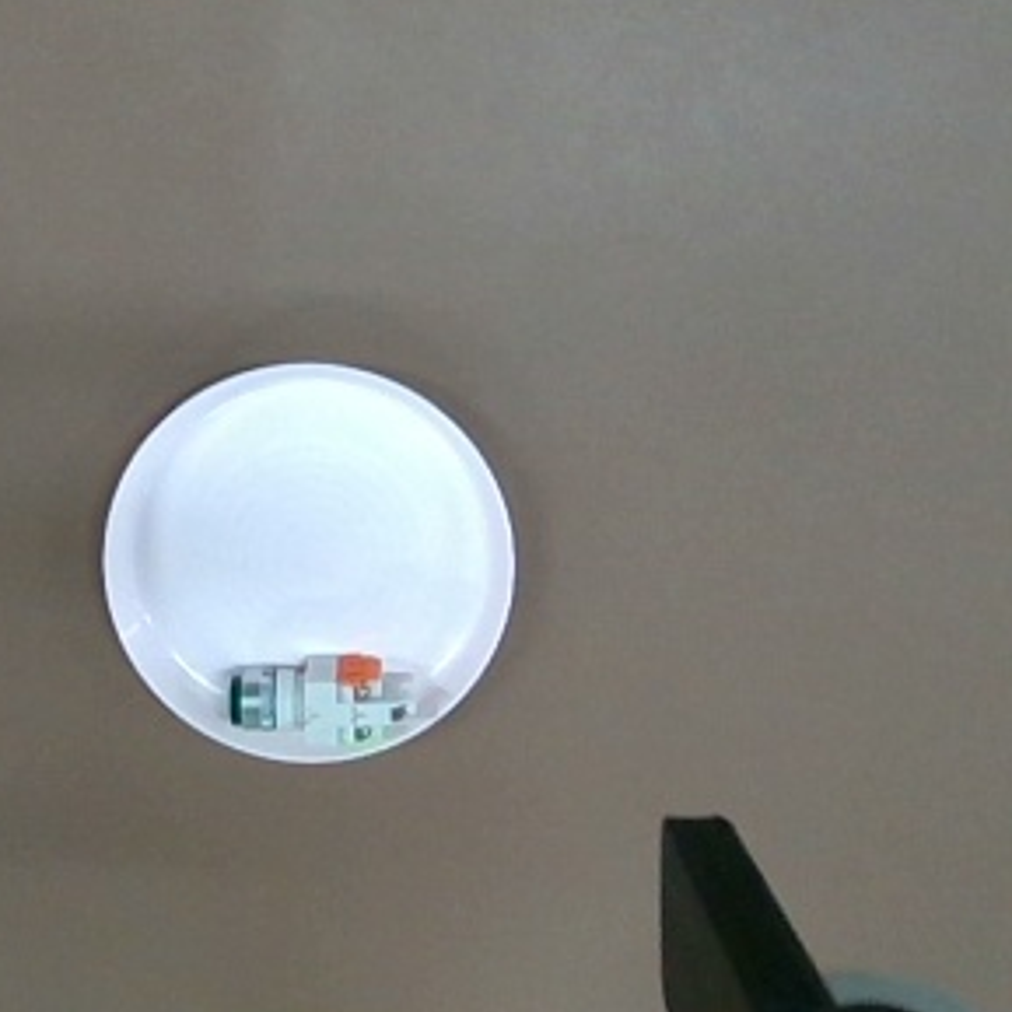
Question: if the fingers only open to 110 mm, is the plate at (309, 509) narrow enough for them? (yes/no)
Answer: No.

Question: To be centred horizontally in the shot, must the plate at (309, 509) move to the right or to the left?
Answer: Right.

